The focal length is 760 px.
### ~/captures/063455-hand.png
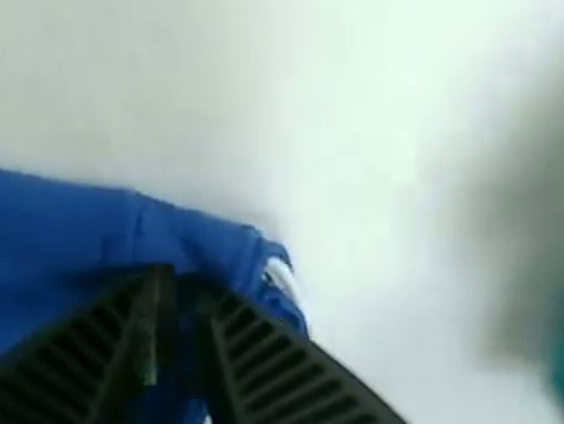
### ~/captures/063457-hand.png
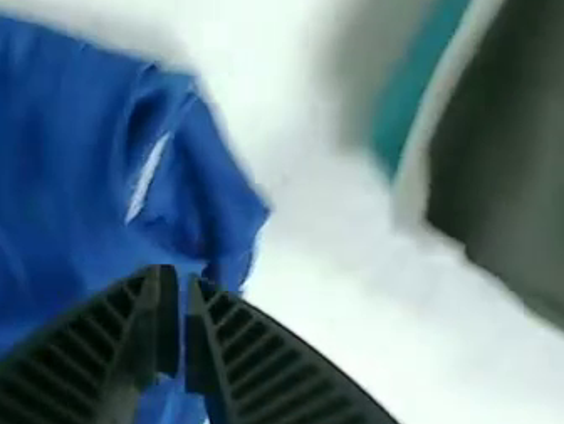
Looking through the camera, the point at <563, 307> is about two hundred millimetres away.
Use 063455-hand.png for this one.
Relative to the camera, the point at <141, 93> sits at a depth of one hundred seventeen millimetres.
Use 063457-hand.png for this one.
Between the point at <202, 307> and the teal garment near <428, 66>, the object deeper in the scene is the teal garment near <428, 66>.
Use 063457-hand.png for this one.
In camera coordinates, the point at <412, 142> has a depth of two hundred two millimetres.
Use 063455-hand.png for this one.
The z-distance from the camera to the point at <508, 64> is one hundred twenty-three millimetres.
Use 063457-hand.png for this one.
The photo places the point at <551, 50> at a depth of one hundred eighty-four millimetres.
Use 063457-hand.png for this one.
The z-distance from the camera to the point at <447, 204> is one hundred ninety-five millimetres.
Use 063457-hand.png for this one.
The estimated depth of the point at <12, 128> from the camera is two hundred fifteen millimetres.
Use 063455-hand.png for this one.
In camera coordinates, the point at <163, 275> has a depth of one hundred twenty-two millimetres.
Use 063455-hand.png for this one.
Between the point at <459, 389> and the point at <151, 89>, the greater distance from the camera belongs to the point at <459, 389>.
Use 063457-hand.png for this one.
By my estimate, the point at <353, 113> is two hundred thirty-four millimetres from the camera.
